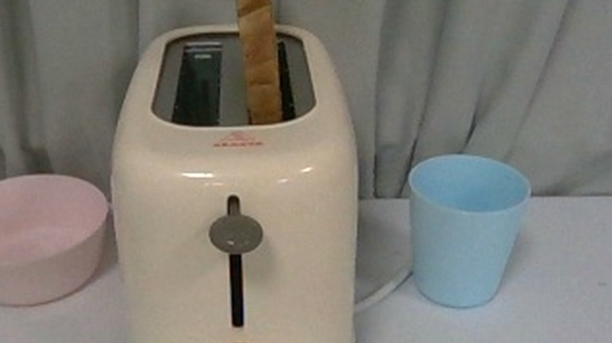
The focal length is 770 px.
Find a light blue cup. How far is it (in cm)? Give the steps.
Position in the image: (446, 230)
Edge pixels: (470, 157), (470, 307)
Apparent size = 307 - 157 = 150 px
Real size ≈ 10.1 cm
Distance = focal length · real size / apparent size = 770 · 10.1 / 150 = 51.8 cm
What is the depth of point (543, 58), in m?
0.537
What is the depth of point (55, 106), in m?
0.566
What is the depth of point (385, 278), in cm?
53.7
